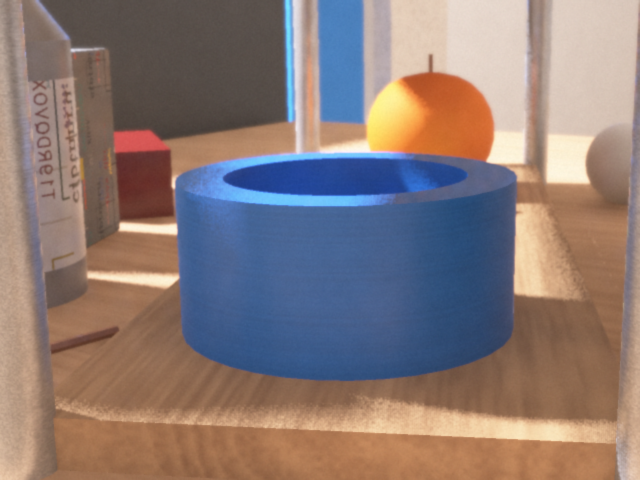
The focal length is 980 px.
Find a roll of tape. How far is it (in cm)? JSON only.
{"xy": [347, 263], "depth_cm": 25.7}
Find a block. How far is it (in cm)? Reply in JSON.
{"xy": [143, 176], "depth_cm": 55.4}
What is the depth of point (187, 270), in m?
0.288
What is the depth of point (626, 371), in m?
0.215
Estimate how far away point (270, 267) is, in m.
0.262
